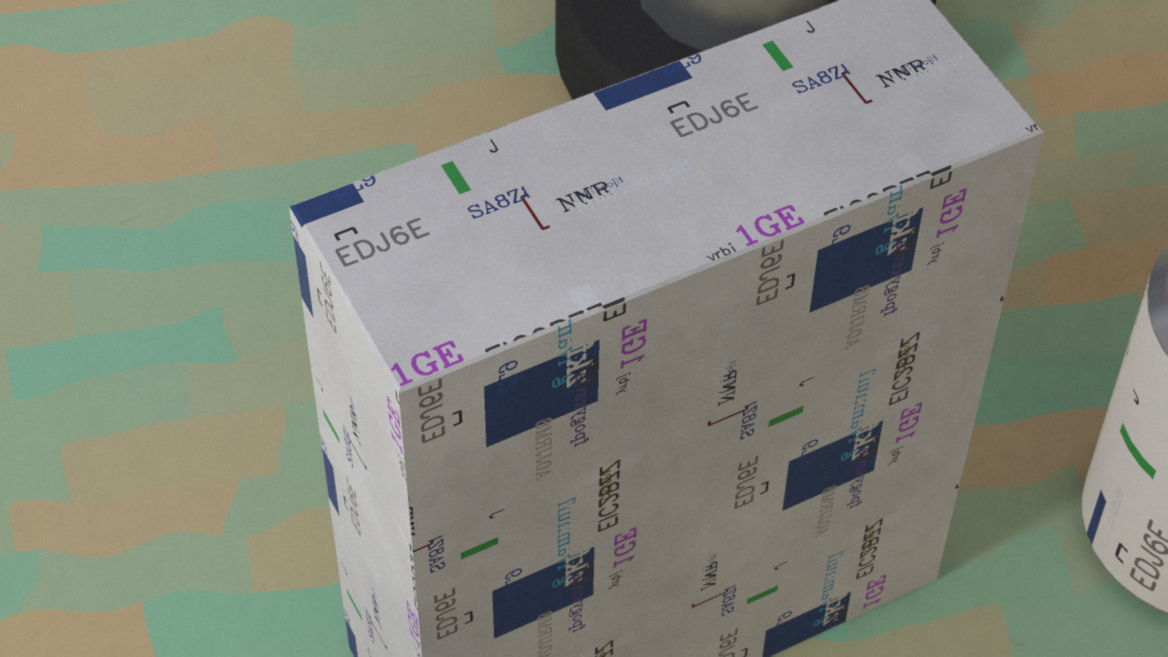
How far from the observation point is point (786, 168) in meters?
0.544

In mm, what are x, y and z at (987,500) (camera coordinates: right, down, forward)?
(124, 53, 727)

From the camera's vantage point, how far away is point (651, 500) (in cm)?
59.1

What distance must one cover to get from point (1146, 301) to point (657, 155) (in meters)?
0.169

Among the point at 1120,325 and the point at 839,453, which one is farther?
the point at 1120,325

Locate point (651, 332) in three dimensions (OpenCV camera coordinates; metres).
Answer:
(0.015, 0.001, 0.535)

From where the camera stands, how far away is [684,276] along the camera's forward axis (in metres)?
0.525

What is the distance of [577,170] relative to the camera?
0.543m

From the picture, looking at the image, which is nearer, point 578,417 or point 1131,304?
point 578,417

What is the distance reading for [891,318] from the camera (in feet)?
1.910

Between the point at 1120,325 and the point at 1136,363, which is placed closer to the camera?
the point at 1136,363

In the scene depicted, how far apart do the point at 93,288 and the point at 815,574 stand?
26.3 cm

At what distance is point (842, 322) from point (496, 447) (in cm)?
9.3

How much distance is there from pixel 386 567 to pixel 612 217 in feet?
0.382

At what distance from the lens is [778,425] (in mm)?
594

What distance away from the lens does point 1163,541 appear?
67.5 centimetres

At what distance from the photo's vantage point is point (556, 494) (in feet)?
1.859

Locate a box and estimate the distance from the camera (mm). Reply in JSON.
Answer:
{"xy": [669, 349], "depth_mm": 543}
